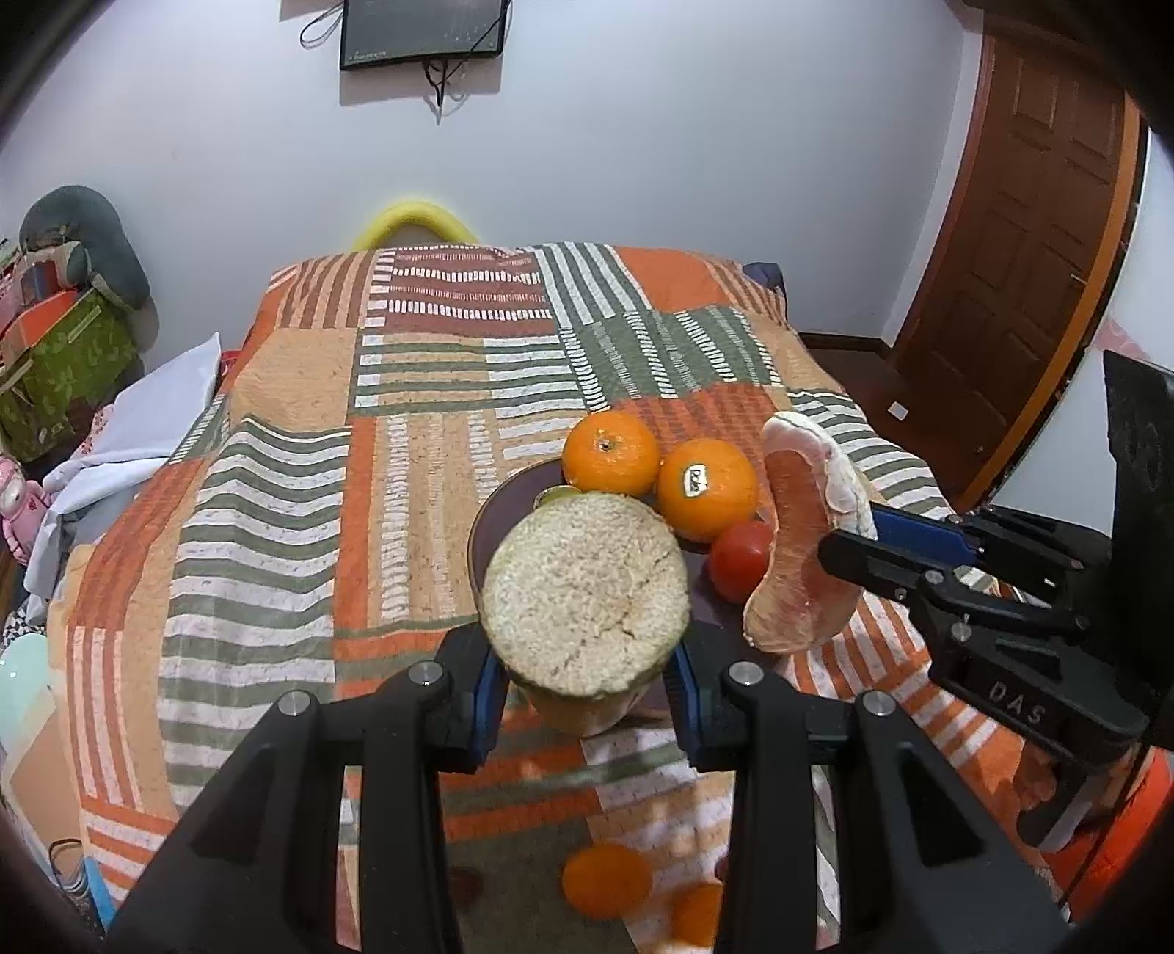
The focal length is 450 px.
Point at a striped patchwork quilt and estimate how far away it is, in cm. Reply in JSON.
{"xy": [295, 548], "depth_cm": 23.5}
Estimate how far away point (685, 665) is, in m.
0.08
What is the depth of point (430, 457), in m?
0.32
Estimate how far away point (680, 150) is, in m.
1.06
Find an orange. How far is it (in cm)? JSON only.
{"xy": [609, 452], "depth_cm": 27.0}
